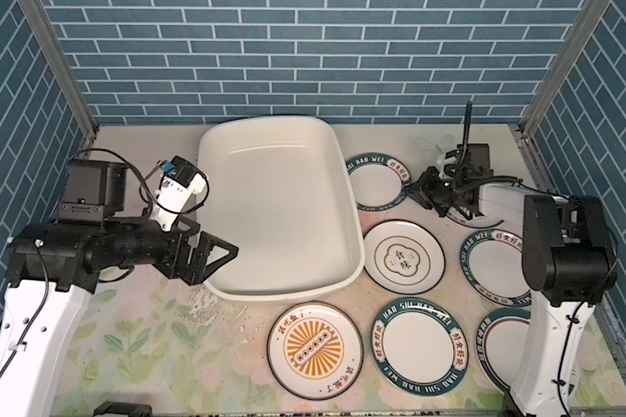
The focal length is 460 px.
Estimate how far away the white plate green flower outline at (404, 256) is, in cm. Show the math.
Opposite edges: (363, 256), (446, 256)
True size ~ 17.8 cm
Size in the image = 446 - 363 = 83 px
Distance from the camera = focal length * true size / size in the image = 460 * 17.8 / 83 = 98.7 cm
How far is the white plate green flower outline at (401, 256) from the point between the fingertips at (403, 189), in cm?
16.3
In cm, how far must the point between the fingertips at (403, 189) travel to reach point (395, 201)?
4.1
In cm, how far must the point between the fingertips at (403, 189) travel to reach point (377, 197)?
6.3
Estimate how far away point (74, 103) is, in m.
1.188
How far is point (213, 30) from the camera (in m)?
1.047
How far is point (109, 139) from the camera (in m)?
1.226
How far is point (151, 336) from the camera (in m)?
0.878
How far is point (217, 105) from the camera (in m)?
1.221
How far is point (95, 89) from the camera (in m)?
1.184
